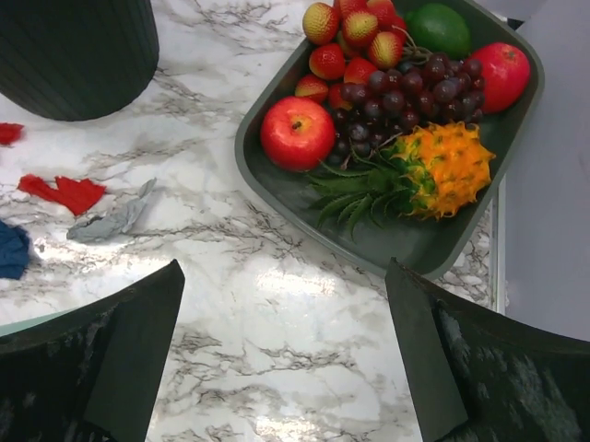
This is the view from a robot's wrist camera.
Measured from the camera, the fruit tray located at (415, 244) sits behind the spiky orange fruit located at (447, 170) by 7 centimeters.
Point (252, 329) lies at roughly 38 centimeters from the camera.
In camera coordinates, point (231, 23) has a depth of 46 centimeters.
